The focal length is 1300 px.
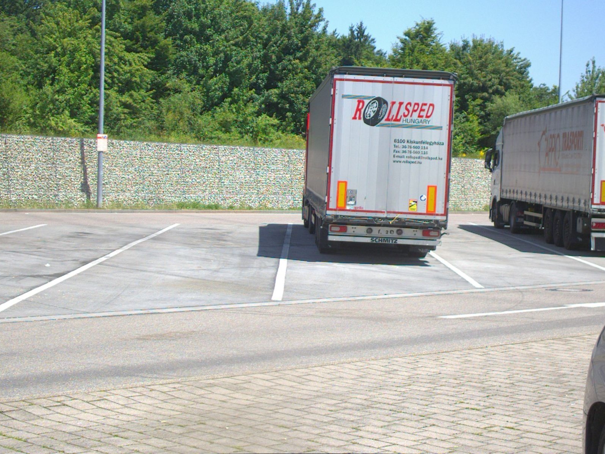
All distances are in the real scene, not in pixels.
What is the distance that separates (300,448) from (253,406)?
1367 mm

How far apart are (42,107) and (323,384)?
1658 inches

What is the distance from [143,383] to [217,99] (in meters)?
47.0

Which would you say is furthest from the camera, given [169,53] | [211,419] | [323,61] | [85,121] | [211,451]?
[323,61]

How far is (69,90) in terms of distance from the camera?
51.6 metres

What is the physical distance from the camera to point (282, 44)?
58967 mm

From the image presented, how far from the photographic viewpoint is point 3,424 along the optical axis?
7.72 metres

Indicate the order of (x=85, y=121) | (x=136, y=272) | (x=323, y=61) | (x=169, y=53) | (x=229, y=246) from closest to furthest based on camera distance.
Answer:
(x=136, y=272), (x=229, y=246), (x=85, y=121), (x=169, y=53), (x=323, y=61)

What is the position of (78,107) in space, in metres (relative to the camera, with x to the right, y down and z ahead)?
(-8.77, -4.63, 50.68)

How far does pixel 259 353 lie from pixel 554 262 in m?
18.2

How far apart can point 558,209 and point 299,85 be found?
74.3 ft

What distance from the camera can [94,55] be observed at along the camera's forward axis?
168 feet

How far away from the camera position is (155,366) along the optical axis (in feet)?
36.4

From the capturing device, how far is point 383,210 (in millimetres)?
26747

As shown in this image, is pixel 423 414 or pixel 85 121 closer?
pixel 423 414

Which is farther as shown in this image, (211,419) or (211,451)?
(211,419)

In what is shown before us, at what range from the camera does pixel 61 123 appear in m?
50.2

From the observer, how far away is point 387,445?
24.5 feet

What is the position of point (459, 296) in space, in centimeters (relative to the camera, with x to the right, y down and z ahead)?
(248, 108, 2036)

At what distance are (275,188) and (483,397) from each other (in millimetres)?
45812

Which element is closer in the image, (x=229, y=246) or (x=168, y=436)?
(x=168, y=436)

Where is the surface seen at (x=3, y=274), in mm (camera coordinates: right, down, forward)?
(-4882, 761, 21144)

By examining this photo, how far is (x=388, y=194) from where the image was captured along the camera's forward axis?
26.9 metres
